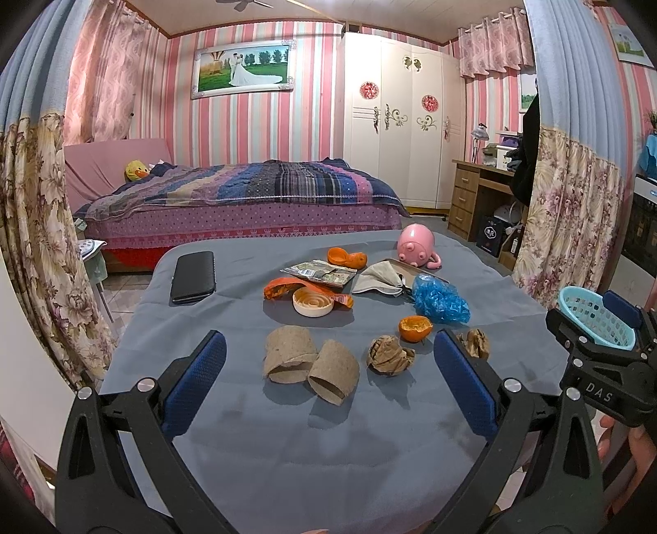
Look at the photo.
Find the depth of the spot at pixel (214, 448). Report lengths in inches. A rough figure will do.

The camera is 6 in from the spot at pixel (214, 448).

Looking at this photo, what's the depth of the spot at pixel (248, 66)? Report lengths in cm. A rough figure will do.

Its depth is about 239 cm.

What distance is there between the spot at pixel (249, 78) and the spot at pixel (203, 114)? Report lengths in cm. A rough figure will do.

Close to 75 cm.

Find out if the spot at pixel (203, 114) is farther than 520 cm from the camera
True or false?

False.

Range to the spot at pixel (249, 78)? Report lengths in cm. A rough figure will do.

Roughly 247 cm.

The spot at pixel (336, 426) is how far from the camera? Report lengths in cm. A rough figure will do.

I'd estimate 20 cm.

